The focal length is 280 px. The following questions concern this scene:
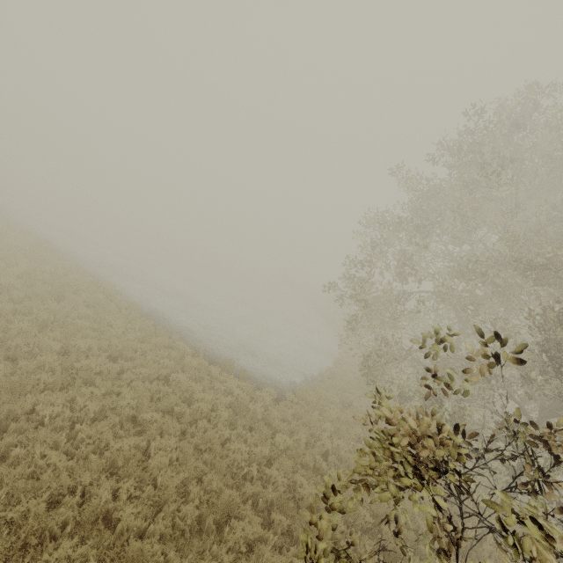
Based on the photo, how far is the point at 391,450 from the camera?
2.31m

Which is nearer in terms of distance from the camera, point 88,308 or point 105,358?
point 105,358

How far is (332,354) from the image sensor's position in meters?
21.5

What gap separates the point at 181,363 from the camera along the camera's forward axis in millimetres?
10617

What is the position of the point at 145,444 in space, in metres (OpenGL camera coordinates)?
(-3.18, -3.82, -6.59)

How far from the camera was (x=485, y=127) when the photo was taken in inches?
435

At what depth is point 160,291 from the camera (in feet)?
61.7

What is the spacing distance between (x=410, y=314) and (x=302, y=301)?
29.6 m

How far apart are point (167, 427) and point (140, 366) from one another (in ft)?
8.91

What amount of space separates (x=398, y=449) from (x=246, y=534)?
5174 millimetres

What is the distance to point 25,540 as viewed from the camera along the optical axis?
4359 mm

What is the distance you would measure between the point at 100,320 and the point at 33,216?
18.6 metres

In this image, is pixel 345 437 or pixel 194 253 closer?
pixel 345 437

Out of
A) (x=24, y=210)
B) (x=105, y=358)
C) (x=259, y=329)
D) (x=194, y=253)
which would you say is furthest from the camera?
(x=194, y=253)

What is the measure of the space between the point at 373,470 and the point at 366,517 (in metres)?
6.80

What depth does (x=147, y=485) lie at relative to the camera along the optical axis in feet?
19.6

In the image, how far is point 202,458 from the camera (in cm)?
702

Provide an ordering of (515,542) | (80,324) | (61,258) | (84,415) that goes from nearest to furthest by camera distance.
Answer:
(515,542), (84,415), (80,324), (61,258)
